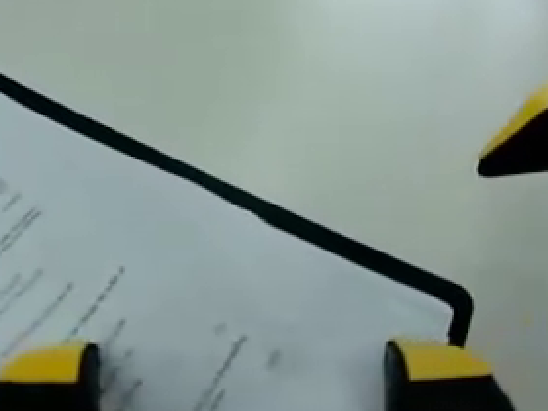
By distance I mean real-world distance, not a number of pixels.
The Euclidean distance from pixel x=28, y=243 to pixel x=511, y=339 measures 19.8 centimeters.
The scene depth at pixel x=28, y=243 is 14.3 centimeters.
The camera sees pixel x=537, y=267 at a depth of 16.5 centimeters.
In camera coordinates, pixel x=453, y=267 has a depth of 16.4 centimeters.
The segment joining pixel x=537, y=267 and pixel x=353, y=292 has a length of 10.0 centimeters.
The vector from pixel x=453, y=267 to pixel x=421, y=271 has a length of 1.6 centimeters.
